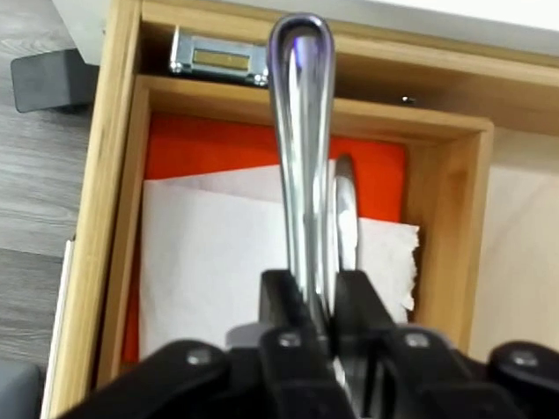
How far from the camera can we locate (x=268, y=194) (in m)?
0.32

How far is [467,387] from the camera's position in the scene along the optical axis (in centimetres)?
10.7

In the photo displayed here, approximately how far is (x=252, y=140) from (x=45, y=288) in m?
0.78

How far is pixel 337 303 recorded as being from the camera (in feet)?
0.56

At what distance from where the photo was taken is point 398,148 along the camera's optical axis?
32.9 cm

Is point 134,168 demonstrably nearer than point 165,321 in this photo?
Yes

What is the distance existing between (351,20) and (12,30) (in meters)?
0.89

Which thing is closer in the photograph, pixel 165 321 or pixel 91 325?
pixel 91 325

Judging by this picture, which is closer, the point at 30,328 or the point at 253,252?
the point at 253,252

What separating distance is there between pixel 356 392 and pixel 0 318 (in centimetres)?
95.5

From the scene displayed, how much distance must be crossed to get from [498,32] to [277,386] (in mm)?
196

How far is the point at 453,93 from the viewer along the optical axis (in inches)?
11.81

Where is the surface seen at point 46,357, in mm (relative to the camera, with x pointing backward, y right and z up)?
(-985, -372, -237)

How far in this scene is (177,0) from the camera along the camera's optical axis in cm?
25.1

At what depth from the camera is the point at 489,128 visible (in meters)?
0.28

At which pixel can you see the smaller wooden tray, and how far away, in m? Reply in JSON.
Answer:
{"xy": [464, 223], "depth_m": 0.290}

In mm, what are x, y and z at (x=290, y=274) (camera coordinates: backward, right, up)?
(-164, 3, -16)

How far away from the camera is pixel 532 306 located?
0.35m
